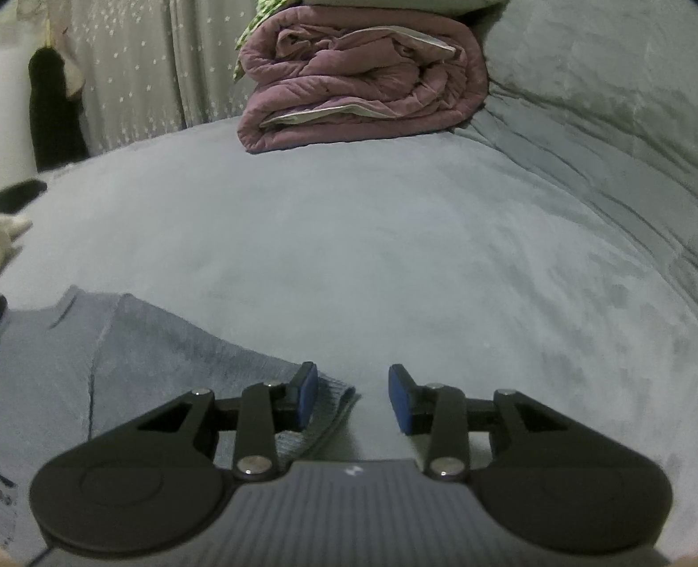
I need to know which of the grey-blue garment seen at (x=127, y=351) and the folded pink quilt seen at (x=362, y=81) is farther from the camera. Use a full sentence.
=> Comparing the folded pink quilt seen at (x=362, y=81) and the grey-blue garment seen at (x=127, y=351), the more distant object is the folded pink quilt.
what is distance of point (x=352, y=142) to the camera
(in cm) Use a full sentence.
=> Point (x=352, y=142) is at a depth of 55.8 cm.
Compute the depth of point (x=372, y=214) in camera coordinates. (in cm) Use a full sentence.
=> Judging by eye, point (x=372, y=214) is 30.8 cm from the camera.
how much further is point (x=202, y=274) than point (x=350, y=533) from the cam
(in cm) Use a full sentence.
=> With point (x=350, y=533) set to zero depth, point (x=202, y=274) sits at 21.4 cm.
